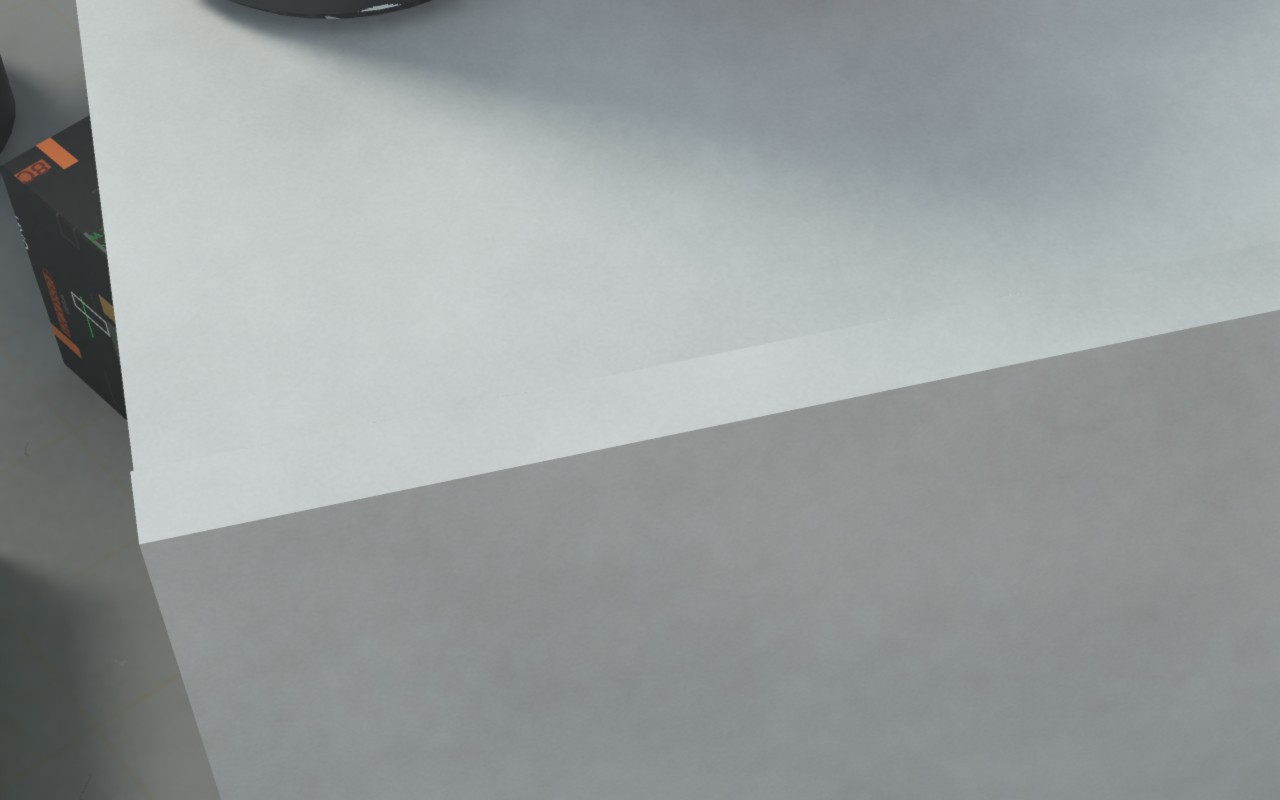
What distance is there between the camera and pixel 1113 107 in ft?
1.33

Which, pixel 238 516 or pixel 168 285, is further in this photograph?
pixel 168 285

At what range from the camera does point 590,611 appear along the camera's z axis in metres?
0.39

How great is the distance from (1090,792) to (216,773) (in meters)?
0.20

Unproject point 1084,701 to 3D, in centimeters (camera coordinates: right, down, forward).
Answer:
(9.3, 6.3, 45.2)

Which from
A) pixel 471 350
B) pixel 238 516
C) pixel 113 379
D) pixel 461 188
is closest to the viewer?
pixel 238 516

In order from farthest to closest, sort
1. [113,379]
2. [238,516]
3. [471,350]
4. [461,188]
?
[113,379] > [461,188] > [471,350] > [238,516]

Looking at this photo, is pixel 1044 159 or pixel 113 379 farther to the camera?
pixel 113 379

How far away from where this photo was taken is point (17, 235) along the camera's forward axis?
80.2cm

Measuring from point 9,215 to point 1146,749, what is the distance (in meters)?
0.50

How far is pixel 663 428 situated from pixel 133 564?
385mm

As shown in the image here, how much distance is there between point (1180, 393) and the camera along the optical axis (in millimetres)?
381

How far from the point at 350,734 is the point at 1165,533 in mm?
158

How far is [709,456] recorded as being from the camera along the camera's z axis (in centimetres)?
36.2

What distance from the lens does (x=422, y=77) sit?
417mm

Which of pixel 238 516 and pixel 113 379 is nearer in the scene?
pixel 238 516

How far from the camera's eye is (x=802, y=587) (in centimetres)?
39.6

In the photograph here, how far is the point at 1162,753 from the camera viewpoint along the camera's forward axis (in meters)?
0.48

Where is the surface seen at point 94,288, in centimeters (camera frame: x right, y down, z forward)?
(-17.2, -3.5, 68.5)

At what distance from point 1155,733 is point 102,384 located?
0.41 m

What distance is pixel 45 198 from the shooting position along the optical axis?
26.64 inches

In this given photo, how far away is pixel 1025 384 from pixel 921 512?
34 mm

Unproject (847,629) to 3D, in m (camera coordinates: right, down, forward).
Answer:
(0.039, 0.043, 0.410)
